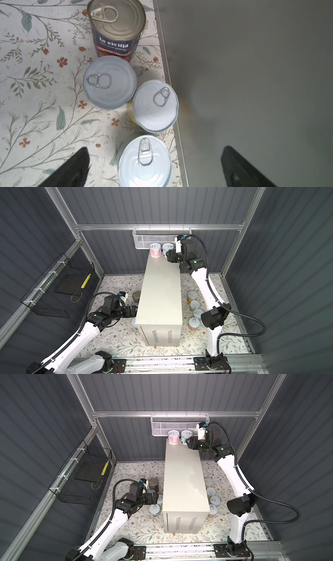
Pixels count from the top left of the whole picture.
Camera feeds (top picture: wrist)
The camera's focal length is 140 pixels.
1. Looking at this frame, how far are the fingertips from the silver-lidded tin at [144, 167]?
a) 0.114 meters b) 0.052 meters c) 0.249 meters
a
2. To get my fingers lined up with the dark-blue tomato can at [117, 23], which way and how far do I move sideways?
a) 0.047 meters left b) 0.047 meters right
a
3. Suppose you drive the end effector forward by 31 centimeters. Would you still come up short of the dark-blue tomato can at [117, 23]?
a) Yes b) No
b
